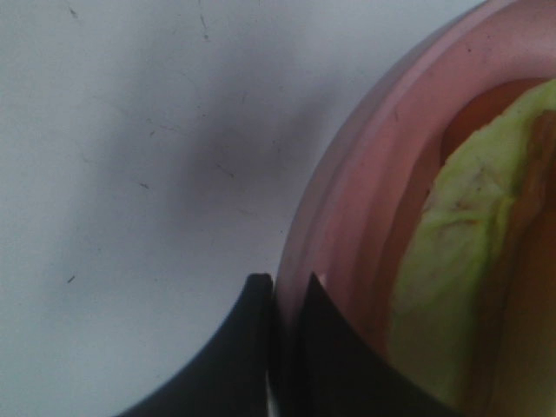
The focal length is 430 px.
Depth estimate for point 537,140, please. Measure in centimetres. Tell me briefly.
Its depth is about 11.3 centimeters.

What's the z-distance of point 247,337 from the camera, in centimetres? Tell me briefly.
Its depth is about 8.3 centimeters.

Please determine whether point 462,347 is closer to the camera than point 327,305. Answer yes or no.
no

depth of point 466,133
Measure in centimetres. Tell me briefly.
11.7 centimeters from the camera.

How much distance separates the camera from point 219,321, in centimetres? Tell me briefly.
Roughly 24.0 centimeters from the viewpoint.

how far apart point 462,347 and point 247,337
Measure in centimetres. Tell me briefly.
Looks like 7.0 centimeters.

